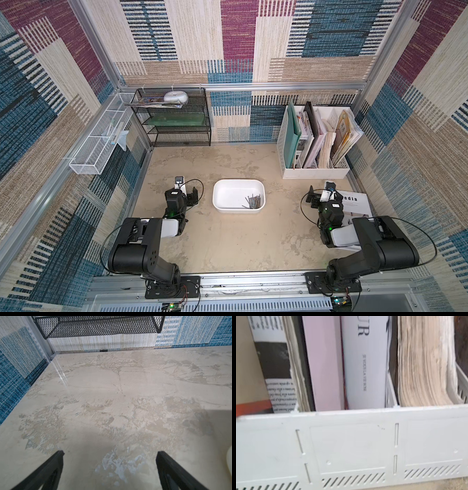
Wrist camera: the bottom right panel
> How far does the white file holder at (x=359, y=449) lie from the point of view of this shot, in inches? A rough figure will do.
8 inches
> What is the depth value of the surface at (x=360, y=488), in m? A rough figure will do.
0.24 metres
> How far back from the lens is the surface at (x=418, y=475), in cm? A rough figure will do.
23 centimetres
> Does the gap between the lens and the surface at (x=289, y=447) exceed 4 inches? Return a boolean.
true
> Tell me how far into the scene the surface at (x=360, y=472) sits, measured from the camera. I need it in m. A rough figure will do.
0.23 metres
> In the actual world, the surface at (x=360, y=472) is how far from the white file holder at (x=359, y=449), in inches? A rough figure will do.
1 inch
